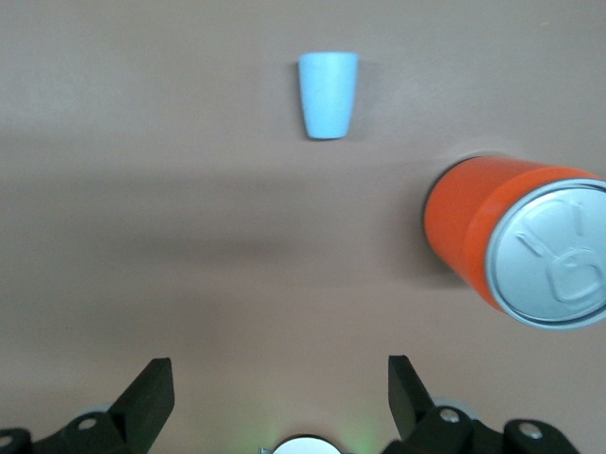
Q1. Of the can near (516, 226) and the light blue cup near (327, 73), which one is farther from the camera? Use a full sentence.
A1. Looking at the light blue cup near (327, 73) and the can near (516, 226), the one further back is the light blue cup.

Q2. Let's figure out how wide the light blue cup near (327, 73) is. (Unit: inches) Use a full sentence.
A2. The light blue cup near (327, 73) has a width of 2.7 inches.

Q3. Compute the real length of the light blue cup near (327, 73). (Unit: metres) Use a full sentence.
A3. The true length of the light blue cup near (327, 73), not its pixel size, is 0.106 metres.

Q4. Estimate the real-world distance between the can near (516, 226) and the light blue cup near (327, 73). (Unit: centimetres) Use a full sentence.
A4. The 3D distance between the can near (516, 226) and the light blue cup near (327, 73) comes to 28.1 centimetres.

